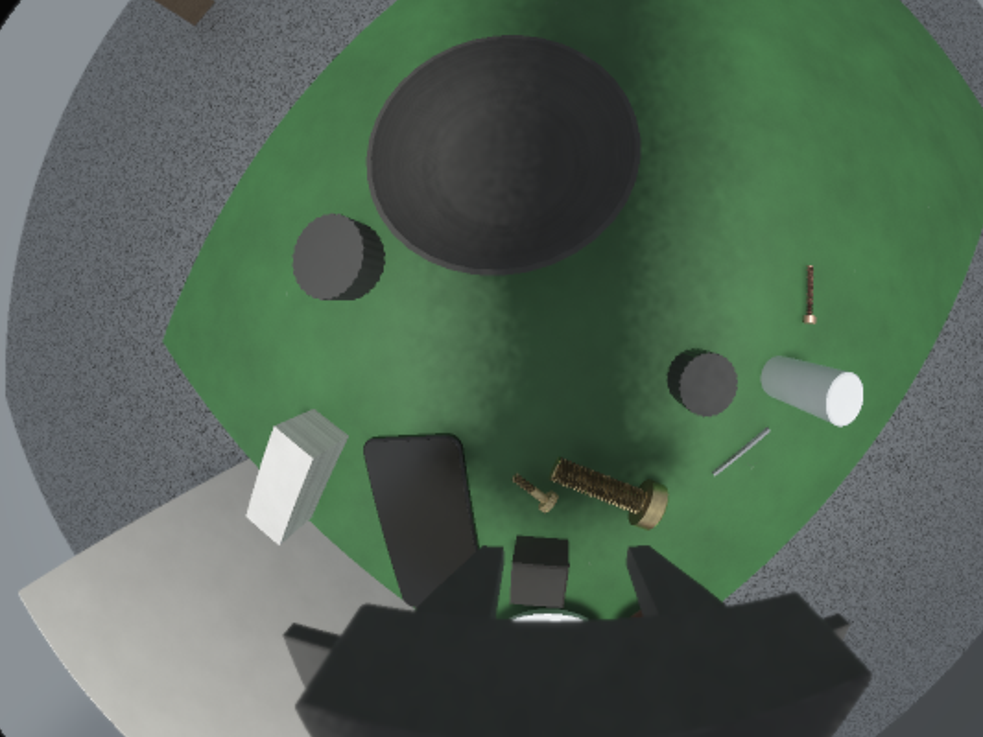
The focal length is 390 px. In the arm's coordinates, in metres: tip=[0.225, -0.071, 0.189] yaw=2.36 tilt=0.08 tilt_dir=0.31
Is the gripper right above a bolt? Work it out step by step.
Bolt: pixel (535, 491)
Where the gripper would land: (561, 444)
Gap right in the image ≈ -0.015 m
Gap up in the image ≈ -0.028 m
Image right, in the arm's axes = (cos(yaw), sin(yaw)) = (cos(2.36), sin(2.36)) = (-0.710, 0.704)
Image up, in the arm's axes = (-sin(yaw), cos(yaw)) = (-0.704, -0.710)
Move = gap right × image right + gap up × image up = -0.015 × (-0.710, 0.704) + (-0.028) × (-0.704, -0.710) = (0.030, 0.009) m
Goal = tip + move = (0.225, -0.071) + (0.030, 0.009) = (0.255, -0.062) m
Distance to move = √(0.030² + 0.009²) = 0.031 m
Lined up (within 0.02 m)? 0.031 ≥ 0.02, so no
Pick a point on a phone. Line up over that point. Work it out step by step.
Phone: pixel (423, 507)
Where the gripper would land: (561, 444)
Gap right in the image ≈ -0.089 m
Gap up in the image ≈ -0.046 m
Image right, in the arm's axes = (cos(yaw), sin(yaw)) = (cos(2.36), sin(2.36)) = (-0.710, 0.704)
Image up, in the arm's axes = (-sin(yaw), cos(yaw)) = (-0.704, -0.710)
Move = gap right × image right + gap up × image up = -0.089 × (-0.710, 0.704) + (-0.046) × (-0.704, -0.710) = (0.096, -0.030) m
Goal = tip + move = (0.225, -0.071) + (0.096, -0.030) = (0.321, -0.101) m
Distance to move = √(0.096² + (-0.030)²) = 0.101 m
Lined up already (within 0.02 m)? 0.101 ≥ 0.02, so no
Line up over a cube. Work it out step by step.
Cube: pixel (539, 572)
Where the gripper would land: (561, 444)
Gap right in the image ≈ -0.011 m
Gap up in the image ≈ -0.071 m
Image right, in the arm's axes = (cos(yaw), sin(yaw)) = (cos(2.36), sin(2.36)) = (-0.710, 0.704)
Image up, in the arm's axes = (-sin(yaw), cos(yaw)) = (-0.704, -0.710)
Move = gap right × image right + gap up × image up = -0.011 × (-0.710, 0.704) + (-0.071) × (-0.704, -0.710) = (0.058, 0.043) m
Goal = tip + move = (0.225, -0.071) + (0.058, 0.043) = (0.283, -0.028) m
Distance to move = √(0.058² + 0.043²) = 0.072 m
Lined up already (within 0.02 m)? 0.072 ≥ 0.02, so no
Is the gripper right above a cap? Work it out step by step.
Cap: pixel (701, 382)
Where the gripper would land: (561, 444)
Gap right in the image ≈ 0.076 m
Gap up in the image ≈ 0.046 m
Image right, in the arm's axes = (cos(yaw), sin(yaw)) = (cos(2.36), sin(2.36)) = (-0.710, 0.704)
Image up, in the arm's axes = (-sin(yaw), cos(yaw)) = (-0.704, -0.710)
Move = gap right × image right + gap up × image up = 0.076 × (-0.710, 0.704) + 0.046 × (-0.704, -0.710) = (-0.086, 0.021) m
Goal = tip + move = (0.225, -0.071) + (-0.086, 0.021) = (0.139, -0.050) m
Distance to move = √((-0.086)² + 0.021²) = 0.089 m
Lined up (within 0.02 m)? 0.089 ≥ 0.02, so no
